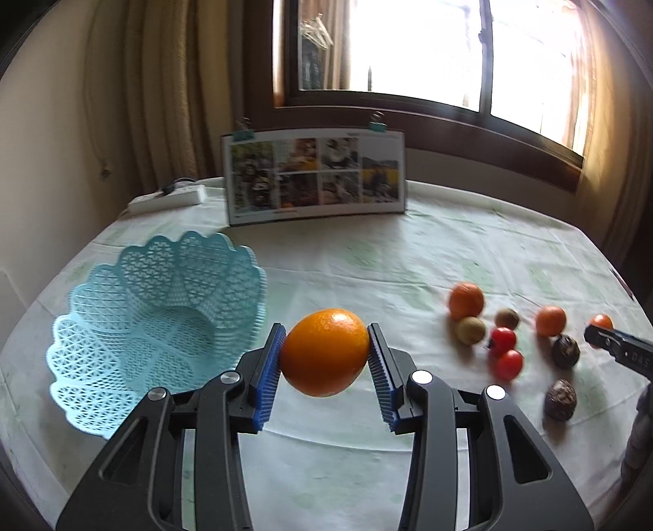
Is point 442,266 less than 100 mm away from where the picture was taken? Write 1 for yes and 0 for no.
0
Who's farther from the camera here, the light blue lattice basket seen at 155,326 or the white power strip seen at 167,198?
The white power strip.
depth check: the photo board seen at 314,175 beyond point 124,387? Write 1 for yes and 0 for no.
1
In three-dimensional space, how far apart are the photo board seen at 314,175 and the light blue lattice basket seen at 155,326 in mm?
299 mm.
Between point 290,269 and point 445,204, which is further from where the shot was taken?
Point 445,204.
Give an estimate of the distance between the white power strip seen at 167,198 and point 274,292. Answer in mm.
365 mm.
